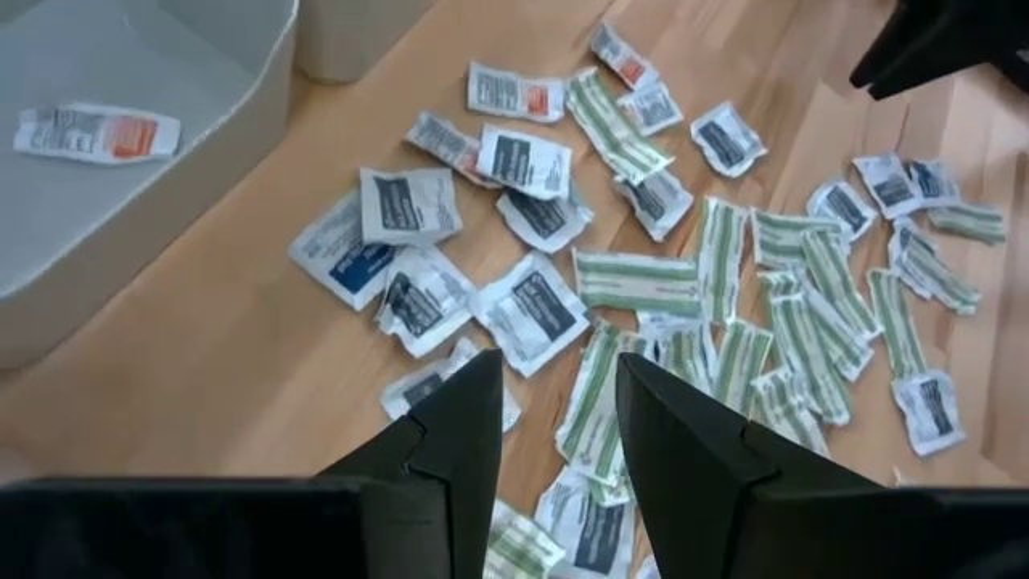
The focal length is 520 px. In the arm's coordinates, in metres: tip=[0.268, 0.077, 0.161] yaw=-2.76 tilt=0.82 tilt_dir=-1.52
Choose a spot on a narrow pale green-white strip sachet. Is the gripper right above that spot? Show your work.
Narrow pale green-white strip sachet: pixel (906, 354)
Where the gripper would land: (432, 462)
Error right in the image ≈ 0.334 m
Error up in the image ≈ 0.081 m
Image right, in the arm's axes = (cos(yaw), sin(yaw)) = (cos(-2.76), sin(-2.76)) = (-0.928, -0.372)
Image up, in the arm's axes = (-sin(yaw), cos(yaw)) = (0.372, -0.928)
Move = error right * image right + error up * image up = 0.334 * (-0.928, -0.372) + 0.081 * (0.372, -0.928) = (-0.280, -0.199) m
Target = tip + move = (0.268, 0.077) + (-0.280, -0.199) = (-0.012, -0.122) m
Length of the move = sqrt((-0.280)^2 + (-0.199)^2) = 0.344 m
Lined up (within 0.02 m)? 0.344 >= 0.02, so no
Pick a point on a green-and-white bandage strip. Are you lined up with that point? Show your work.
Green-and-white bandage strip: pixel (634, 282)
Where the gripper would land: (432, 462)
Error right in the image ≈ 0.114 m
Error up in the image ≈ 0.106 m
Image right, in the arm's axes = (cos(yaw), sin(yaw)) = (cos(-2.76), sin(-2.76)) = (-0.928, -0.372)
Image up, in the arm's axes = (-sin(yaw), cos(yaw)) = (0.372, -0.928)
Move = error right * image right + error up * image up = 0.114 * (-0.928, -0.372) + 0.106 * (0.372, -0.928) = (-0.066, -0.141) m
Target = tip + move = (0.268, 0.077) + (-0.066, -0.141) = (0.202, -0.064) m
Length of the move = sqrt((-0.066)^2 + (-0.141)^2) = 0.156 m
Lined up (within 0.02 m)? 0.156 >= 0.02, so no
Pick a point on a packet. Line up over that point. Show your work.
Packet: pixel (81, 131)
Where the gripper would land: (432, 462)
Error right in the image ≈ -0.175 m
Error up in the image ≈ 0.139 m
Image right, in the arm's axes = (cos(yaw), sin(yaw)) = (cos(-2.76), sin(-2.76)) = (-0.928, -0.372)
Image up, in the arm's axes = (-sin(yaw), cos(yaw)) = (0.372, -0.928)
Move = error right * image right + error up * image up = -0.175 * (-0.928, -0.372) + 0.139 * (0.372, -0.928) = (0.214, -0.064) m
Target = tip + move = (0.268, 0.077) + (0.214, -0.064) = (0.482, 0.013) m
Length of the move = sqrt(0.214^2 + (-0.064)^2) = 0.223 m
Lined up before moving (within 0.02 m)? 0.223 >= 0.02, so no
